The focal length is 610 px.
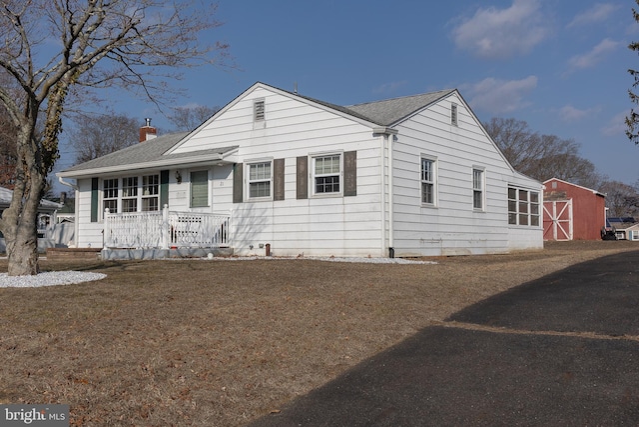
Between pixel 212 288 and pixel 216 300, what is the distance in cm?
93

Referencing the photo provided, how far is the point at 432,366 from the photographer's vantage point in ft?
18.2

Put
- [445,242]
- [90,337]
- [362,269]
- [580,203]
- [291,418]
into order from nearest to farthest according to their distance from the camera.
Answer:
1. [291,418]
2. [90,337]
3. [362,269]
4. [445,242]
5. [580,203]

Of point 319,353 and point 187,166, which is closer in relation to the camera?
point 319,353

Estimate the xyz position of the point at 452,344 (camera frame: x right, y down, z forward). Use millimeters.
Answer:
(1367, 1342, 6230)

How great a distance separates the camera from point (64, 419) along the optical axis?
4324 millimetres

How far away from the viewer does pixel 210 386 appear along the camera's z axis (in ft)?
16.6

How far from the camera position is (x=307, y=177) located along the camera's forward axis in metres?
16.2

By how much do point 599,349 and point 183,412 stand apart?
3.88m

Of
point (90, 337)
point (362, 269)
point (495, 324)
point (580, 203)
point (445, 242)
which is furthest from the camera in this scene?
point (580, 203)

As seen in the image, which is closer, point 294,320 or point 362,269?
point 294,320

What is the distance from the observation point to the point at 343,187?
1563 cm

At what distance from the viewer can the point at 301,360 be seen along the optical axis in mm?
5789

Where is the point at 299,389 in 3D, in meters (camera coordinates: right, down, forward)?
(-0.17, 1.50, 5.17)

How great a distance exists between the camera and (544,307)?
7859 millimetres

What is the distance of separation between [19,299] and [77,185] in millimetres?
14804

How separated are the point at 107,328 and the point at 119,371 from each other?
1223 mm

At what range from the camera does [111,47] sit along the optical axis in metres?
9.88

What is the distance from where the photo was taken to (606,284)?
9289mm

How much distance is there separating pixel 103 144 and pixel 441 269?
145 feet

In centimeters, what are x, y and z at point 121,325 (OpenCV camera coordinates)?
(-210, 119, 644)

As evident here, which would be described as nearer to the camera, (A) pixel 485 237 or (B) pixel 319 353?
(B) pixel 319 353

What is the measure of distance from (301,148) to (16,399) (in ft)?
40.5
